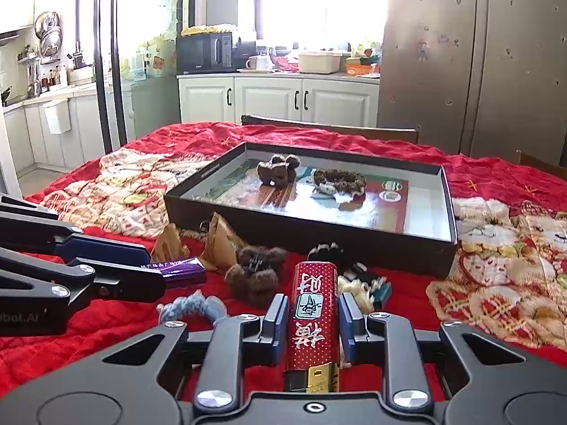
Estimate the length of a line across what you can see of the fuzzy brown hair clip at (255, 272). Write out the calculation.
True size ≈ 5.1 cm
Endpoints: (243, 300), (266, 248)
Size in pixels = sqrt((266 - 243)^2 + (300 - 248)^2) = 57 px
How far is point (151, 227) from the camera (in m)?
0.37
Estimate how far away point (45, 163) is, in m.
2.63
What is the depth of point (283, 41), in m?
2.09
